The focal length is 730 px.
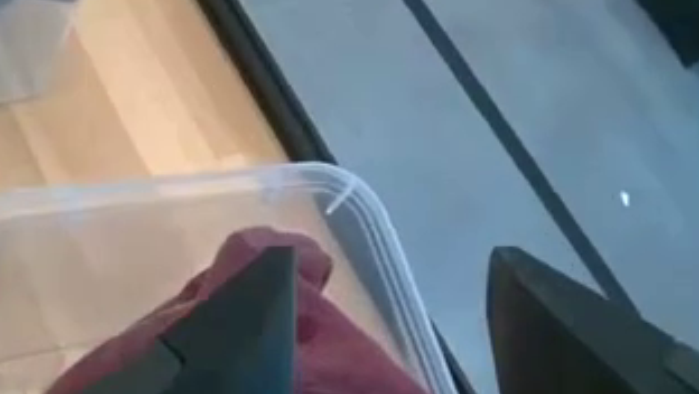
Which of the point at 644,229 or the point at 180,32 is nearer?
the point at 180,32

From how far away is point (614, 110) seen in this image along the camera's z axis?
2251 millimetres

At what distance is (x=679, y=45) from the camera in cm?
259.9

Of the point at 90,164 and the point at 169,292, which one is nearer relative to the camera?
the point at 169,292

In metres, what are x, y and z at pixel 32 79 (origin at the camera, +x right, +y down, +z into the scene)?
(-0.188, -0.070, 0.424)

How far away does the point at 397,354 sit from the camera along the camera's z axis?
31.8cm

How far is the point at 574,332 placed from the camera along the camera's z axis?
0.079 meters

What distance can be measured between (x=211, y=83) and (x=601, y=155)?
1.810 m

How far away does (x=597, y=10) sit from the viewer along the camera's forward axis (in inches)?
97.04

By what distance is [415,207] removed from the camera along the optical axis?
1.709 meters

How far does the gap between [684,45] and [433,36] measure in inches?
44.01

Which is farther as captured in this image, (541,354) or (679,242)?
(679,242)

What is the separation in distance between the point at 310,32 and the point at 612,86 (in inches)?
41.77

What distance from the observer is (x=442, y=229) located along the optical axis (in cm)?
171.8

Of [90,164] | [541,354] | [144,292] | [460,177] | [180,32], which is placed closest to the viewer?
[541,354]

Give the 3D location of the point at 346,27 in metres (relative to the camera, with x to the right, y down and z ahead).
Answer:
(-0.010, -0.437, 1.868)

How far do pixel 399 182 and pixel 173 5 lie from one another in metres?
1.224

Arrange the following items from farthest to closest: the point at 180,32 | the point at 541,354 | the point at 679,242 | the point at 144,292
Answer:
the point at 679,242 > the point at 180,32 > the point at 144,292 > the point at 541,354

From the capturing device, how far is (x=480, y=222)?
70.19 inches

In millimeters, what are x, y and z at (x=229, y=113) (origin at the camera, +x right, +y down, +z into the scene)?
(-85, -59, 510)

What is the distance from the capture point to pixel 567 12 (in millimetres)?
2379

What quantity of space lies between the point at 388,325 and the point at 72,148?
0.240 metres

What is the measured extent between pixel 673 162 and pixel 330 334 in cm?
226.2
